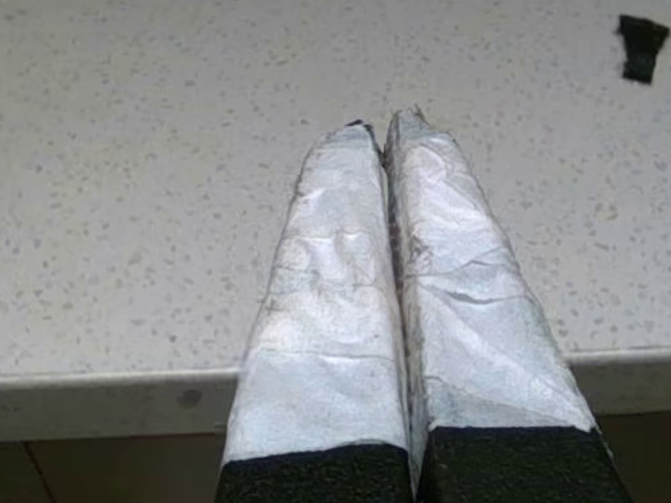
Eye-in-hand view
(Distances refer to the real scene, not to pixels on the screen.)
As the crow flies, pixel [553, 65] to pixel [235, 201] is 16.6 centimetres.
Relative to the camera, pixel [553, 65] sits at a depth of 40.3 centimetres.
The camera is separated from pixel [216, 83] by 38.6 centimetres.
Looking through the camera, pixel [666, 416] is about 38.2 centimetres away.
